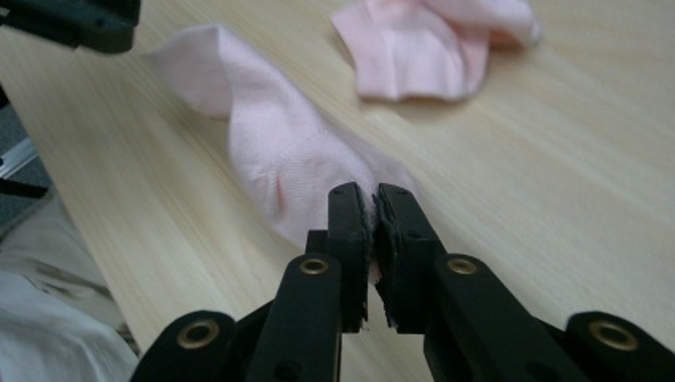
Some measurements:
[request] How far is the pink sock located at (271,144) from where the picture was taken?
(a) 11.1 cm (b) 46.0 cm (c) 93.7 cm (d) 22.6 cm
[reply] a
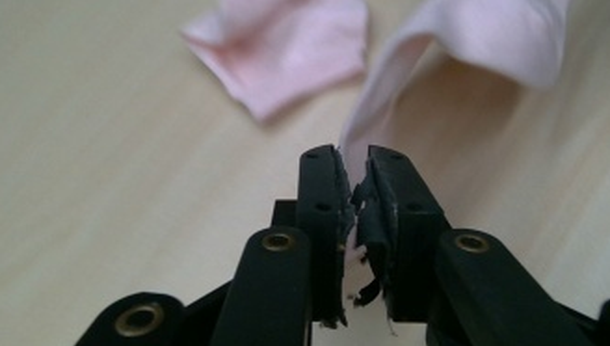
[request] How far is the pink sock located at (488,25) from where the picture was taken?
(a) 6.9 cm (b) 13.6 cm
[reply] b
